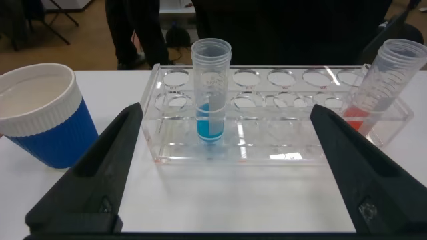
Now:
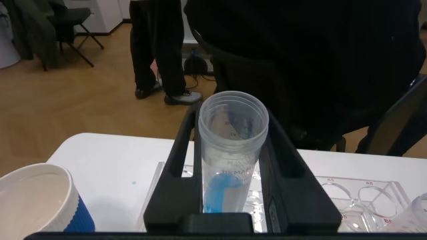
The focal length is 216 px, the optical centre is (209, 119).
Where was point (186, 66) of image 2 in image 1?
[168, 38]
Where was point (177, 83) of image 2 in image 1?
[160, 53]
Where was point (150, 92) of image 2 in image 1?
[133, 66]
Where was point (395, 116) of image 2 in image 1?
[370, 56]
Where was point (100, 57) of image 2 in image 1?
[76, 34]
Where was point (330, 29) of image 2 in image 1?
out of view
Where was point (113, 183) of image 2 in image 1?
[109, 106]
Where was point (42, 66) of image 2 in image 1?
[12, 45]
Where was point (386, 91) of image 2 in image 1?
[362, 25]
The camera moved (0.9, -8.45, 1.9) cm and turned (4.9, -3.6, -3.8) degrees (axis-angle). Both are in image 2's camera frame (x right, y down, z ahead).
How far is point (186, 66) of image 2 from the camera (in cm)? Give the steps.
Same point in image 1: (168, 38)
Lens distortion: small
Without the rotation = (168, 38) rotated by (-4.9, 3.6, 3.8) degrees = (187, 57)
Shift in y = 57 − 66 = -9 px, too small to triangulate
Depth by eye ≈ 183.9 cm
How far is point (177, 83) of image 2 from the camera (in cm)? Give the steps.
Same point in image 1: (160, 53)
Lens distortion: small
Without the rotation = (160, 53) rotated by (-4.9, 3.6, 3.8) degrees = (179, 71)
Shift in y = 71 − 83 = -12 px
Pixels from centre = 71 − 119 = -48 px
Depth = (focal length × move down − pixels from centre × move ahead) / shift = (216 × (-8.45) − (-48) × 1.9) / (-12) = (-1825.2 − (-91.2)) / (-12) = -1734 / (-12) = 144.5 cm
